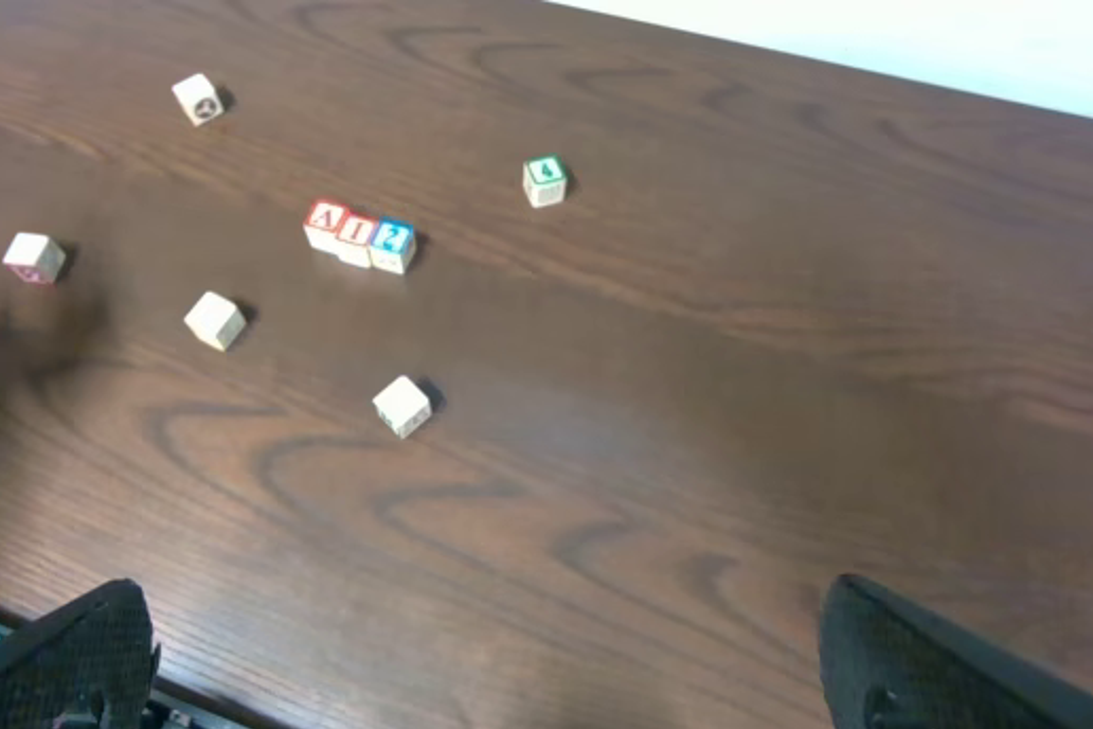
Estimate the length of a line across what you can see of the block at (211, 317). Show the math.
True size ≈ 4.1 cm
Edges: (195, 304), (236, 337)
Apparent size = √((236 − 195)² + (337 − 304)²) = 53 px
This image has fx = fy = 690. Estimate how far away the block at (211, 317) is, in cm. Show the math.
Distance from the camera = focal length × true size ÷ apparent size = 690 × 4.1 ÷ 53 = 53.4 cm
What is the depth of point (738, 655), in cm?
46.0
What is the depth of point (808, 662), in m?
0.457
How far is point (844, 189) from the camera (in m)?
0.628
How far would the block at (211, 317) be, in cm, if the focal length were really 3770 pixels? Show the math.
Distance from the camera = focal length × true size ÷ apparent size = 3770 × 4.1 ÷ 53 = 291.6 cm
